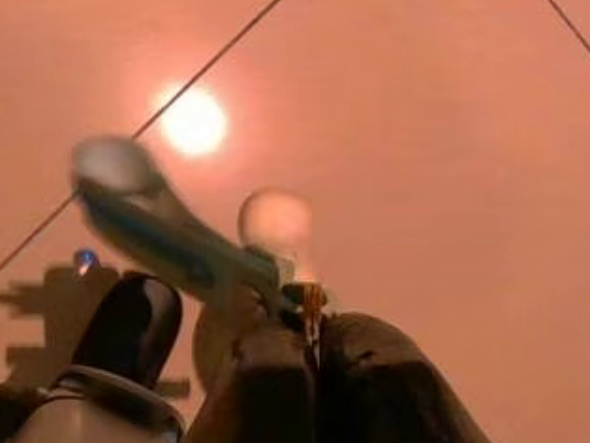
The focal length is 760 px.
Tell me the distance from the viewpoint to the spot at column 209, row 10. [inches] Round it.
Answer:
Approximately 25 inches
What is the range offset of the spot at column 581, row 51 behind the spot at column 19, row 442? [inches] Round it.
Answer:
Approximately 18 inches
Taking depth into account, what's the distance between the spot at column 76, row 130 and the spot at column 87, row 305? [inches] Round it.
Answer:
Approximately 6 inches
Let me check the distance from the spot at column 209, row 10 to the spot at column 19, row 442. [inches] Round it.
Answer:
Approximately 19 inches
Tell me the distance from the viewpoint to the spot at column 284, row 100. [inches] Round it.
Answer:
Approximately 26 inches
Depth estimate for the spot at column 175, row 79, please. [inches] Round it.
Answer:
Approximately 25 inches
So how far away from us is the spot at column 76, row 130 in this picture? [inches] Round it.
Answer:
Approximately 24 inches
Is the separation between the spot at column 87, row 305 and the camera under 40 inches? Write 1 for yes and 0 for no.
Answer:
1
